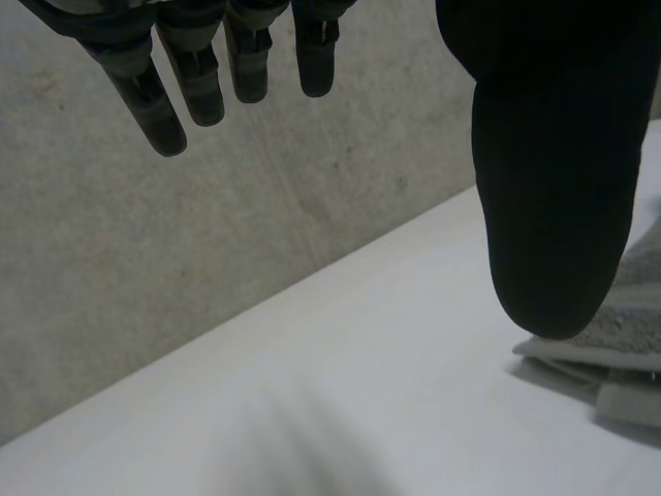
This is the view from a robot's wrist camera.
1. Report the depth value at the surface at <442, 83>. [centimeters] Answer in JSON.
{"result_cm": 79.1}
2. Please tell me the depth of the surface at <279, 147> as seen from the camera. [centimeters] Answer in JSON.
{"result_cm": 66.8}
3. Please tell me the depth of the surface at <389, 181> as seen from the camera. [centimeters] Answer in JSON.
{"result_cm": 75.9}
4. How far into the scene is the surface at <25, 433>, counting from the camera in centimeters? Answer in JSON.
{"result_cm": 55.0}
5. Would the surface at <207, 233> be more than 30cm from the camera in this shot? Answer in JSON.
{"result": true}
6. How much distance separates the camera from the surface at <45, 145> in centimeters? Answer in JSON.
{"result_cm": 53.7}
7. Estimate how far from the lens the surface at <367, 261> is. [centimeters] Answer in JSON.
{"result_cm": 65.8}
